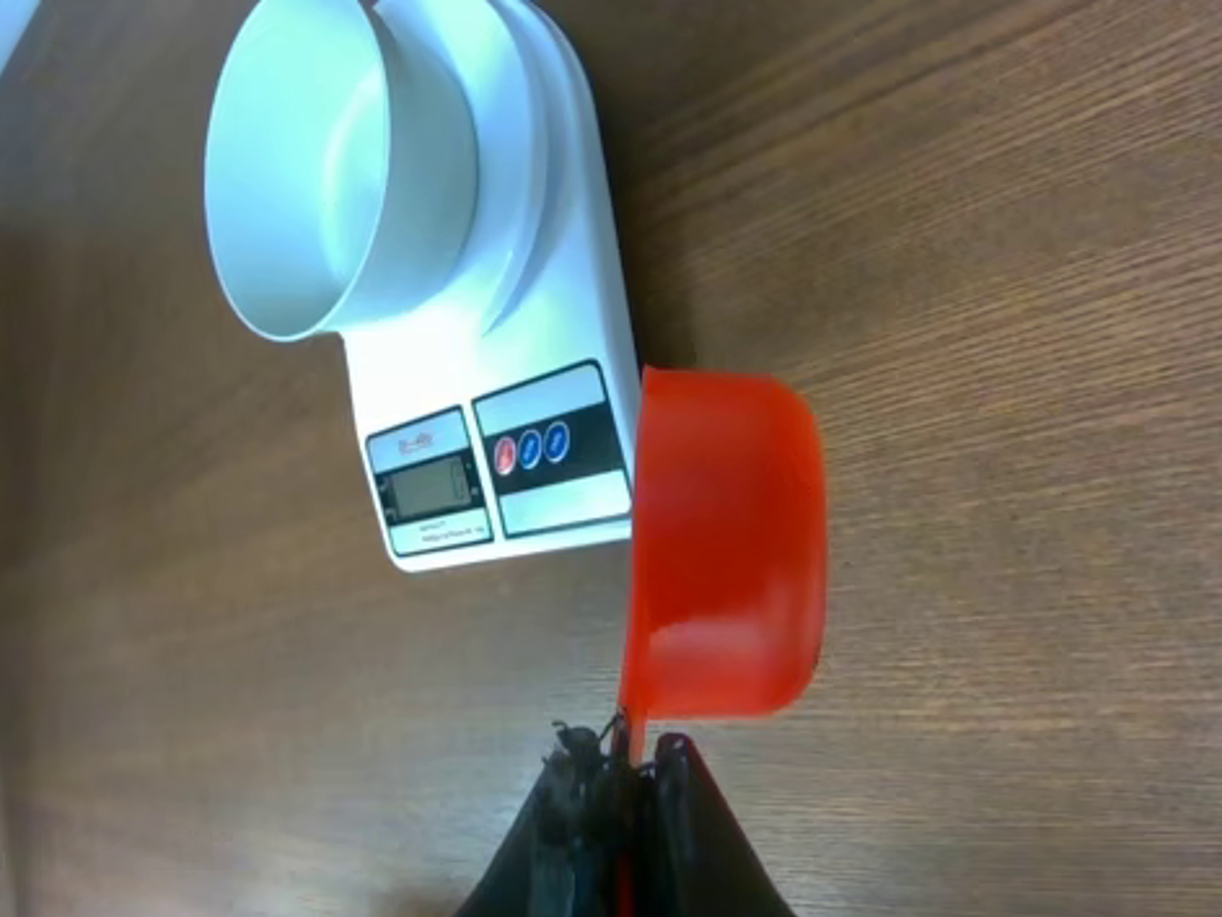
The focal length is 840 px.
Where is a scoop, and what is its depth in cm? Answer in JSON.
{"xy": [726, 633], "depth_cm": 9.7}
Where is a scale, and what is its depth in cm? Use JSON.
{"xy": [425, 89], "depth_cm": 26.9}
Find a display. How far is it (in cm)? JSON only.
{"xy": [431, 488], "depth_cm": 35.2}
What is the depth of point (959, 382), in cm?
23.3
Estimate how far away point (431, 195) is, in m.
0.271
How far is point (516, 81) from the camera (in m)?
0.282
